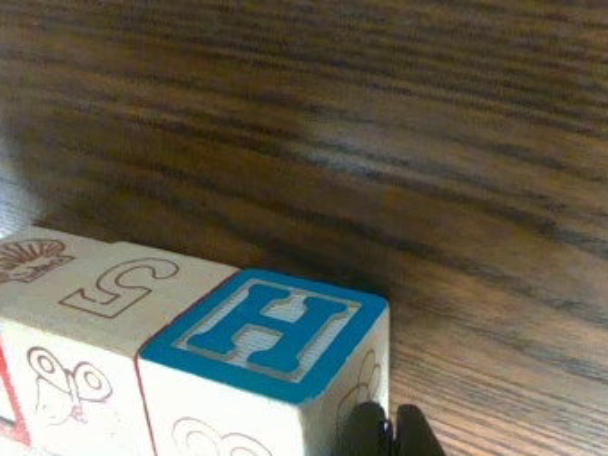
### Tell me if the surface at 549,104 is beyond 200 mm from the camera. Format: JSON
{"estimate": false}

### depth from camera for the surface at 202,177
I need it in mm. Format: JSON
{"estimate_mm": 111}

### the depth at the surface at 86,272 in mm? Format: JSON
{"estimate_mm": 117}

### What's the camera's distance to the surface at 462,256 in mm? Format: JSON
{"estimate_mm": 91}

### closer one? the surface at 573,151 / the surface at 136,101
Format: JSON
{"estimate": "surface at 573,151"}

